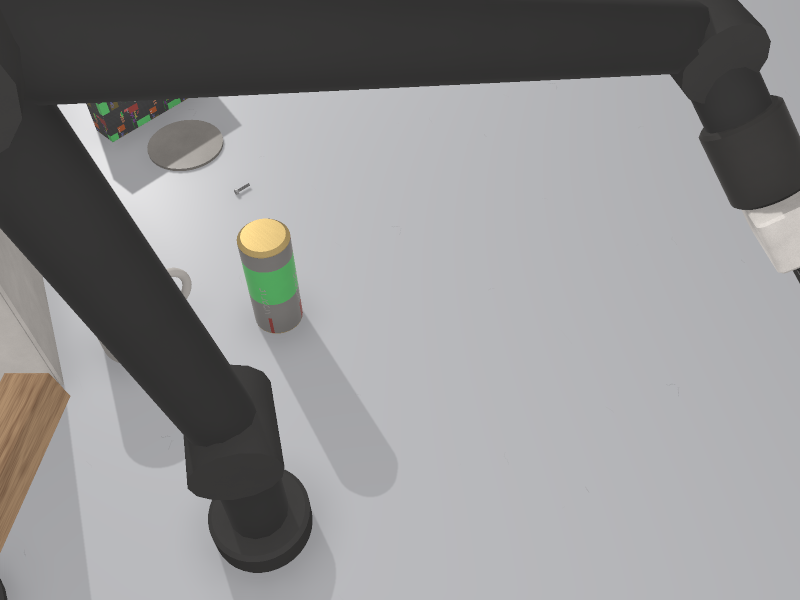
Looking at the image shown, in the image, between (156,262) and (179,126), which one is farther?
(179,126)

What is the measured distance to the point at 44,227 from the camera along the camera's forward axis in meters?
0.350

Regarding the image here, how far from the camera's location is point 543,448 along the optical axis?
76.4 centimetres

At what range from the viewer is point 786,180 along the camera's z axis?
1.980 ft

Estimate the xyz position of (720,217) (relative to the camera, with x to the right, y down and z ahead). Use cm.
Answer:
(40.1, -10.3, 96.3)

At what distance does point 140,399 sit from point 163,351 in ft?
1.270

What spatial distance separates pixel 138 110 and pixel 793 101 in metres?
0.927

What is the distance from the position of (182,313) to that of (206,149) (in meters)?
0.640

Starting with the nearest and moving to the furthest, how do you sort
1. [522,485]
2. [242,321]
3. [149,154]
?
[522,485] < [242,321] < [149,154]

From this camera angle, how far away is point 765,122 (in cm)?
59.0

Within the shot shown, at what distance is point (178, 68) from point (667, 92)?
943 millimetres

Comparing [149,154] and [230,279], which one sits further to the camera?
[149,154]

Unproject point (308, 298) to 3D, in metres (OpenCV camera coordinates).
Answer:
(-0.105, -0.002, 0.882)

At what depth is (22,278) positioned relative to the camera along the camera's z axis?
78.4 centimetres

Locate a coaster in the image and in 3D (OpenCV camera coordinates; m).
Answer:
(185, 145), at (-0.290, -0.209, 1.041)

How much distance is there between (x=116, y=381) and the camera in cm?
81.3

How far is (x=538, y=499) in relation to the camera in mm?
731

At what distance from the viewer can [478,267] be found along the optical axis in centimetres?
91.1
